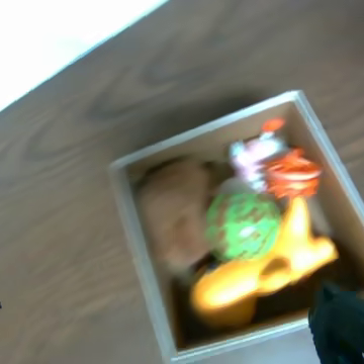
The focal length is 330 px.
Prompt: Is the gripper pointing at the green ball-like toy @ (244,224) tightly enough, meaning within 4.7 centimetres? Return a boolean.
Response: false

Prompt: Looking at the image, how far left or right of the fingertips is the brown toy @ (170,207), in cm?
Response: Should be 2.2 centimetres right.

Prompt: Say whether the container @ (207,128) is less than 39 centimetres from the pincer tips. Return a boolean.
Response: true

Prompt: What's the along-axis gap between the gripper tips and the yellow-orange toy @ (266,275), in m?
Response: I'd say 0.156 metres.

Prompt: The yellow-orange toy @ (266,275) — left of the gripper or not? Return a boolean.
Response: false

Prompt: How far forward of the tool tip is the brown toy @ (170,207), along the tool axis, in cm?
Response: Roughly 20.1 centimetres ahead of the tips.

